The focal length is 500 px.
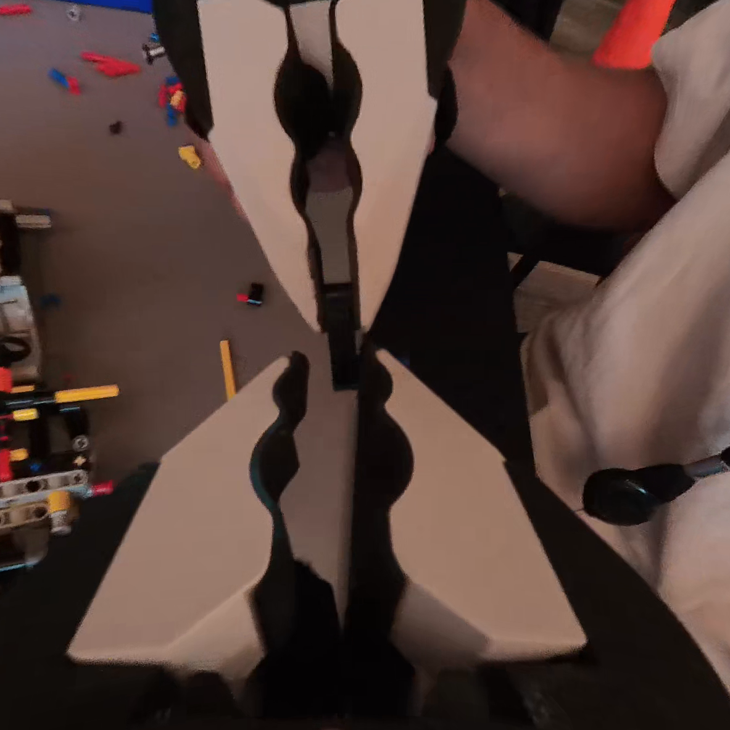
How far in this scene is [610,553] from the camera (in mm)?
77

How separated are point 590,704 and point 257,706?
0.603 ft

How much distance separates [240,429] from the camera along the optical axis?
0.102 meters

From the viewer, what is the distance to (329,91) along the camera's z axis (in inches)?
7.47

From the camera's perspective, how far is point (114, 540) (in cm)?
7.4

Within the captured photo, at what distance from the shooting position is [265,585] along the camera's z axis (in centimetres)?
6.8

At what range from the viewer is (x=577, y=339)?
34.3 centimetres

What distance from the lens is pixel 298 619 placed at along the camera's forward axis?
0.699 feet

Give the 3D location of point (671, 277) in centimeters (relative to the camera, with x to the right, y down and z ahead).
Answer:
(17.3, -4.6, 30.0)

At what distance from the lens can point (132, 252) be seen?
298 mm

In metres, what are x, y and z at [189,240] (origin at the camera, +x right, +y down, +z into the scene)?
(-0.112, -0.076, 0.317)

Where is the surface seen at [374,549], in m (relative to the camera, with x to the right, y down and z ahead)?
(0.004, 0.088, 0.225)

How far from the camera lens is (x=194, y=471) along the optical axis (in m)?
0.090

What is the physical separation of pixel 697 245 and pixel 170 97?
0.363 meters
